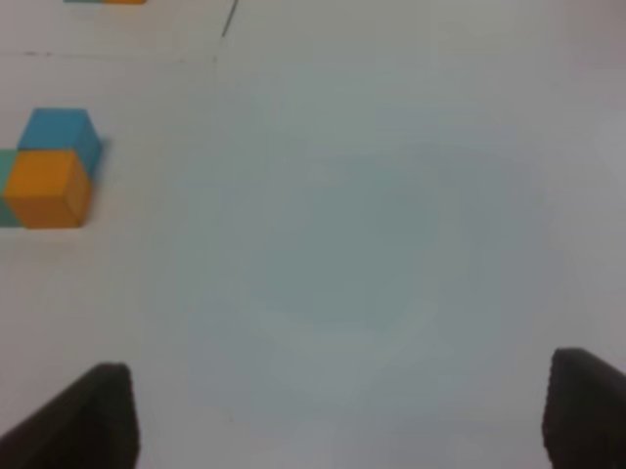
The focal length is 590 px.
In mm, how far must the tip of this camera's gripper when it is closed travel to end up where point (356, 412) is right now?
255

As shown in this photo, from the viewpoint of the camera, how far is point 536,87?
53.3cm

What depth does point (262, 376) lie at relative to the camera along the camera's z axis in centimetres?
37.6

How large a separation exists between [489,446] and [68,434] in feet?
1.015

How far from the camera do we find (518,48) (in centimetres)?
56.4

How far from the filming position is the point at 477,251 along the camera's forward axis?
431 mm

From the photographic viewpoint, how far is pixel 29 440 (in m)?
0.088

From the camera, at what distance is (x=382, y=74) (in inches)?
21.45

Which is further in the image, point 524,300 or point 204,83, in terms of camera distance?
point 204,83

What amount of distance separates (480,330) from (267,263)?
0.501 feet

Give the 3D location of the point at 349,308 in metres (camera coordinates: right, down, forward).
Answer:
(0.023, 0.050, 0.404)

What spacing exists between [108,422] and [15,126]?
1.559 feet

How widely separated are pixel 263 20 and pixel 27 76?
0.739ft

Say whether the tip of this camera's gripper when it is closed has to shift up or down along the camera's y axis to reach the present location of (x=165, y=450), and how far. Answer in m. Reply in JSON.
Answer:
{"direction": "down", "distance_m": 0.096}

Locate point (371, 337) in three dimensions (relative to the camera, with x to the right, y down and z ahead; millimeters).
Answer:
(37, 67, 391)

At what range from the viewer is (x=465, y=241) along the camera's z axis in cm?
43.6

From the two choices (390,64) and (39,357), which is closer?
(39,357)

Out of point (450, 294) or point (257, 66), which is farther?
point (257, 66)

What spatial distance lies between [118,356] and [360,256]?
17.6cm

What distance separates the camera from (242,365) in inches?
14.97

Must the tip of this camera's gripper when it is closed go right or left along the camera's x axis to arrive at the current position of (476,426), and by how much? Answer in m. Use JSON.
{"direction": "right", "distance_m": 0.094}

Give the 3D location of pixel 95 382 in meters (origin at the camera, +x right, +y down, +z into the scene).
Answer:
(-0.039, 0.026, 0.106)

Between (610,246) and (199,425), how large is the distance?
31.0 cm

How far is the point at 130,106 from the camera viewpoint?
20.47 inches

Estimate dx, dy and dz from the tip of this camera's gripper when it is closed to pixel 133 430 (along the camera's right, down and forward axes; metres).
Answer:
(-0.038, 0.008, -0.004)
